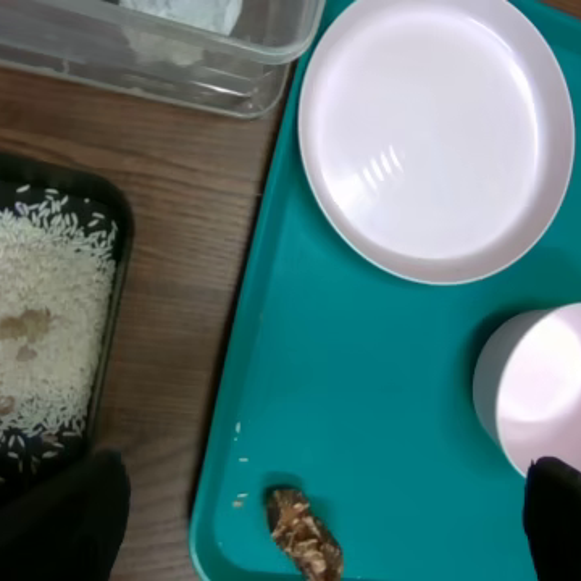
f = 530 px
How far in front of the end effector tip, along its axis, is the white bowl @ 562,370 in mm? Format: JSON
Answer: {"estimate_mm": 239}
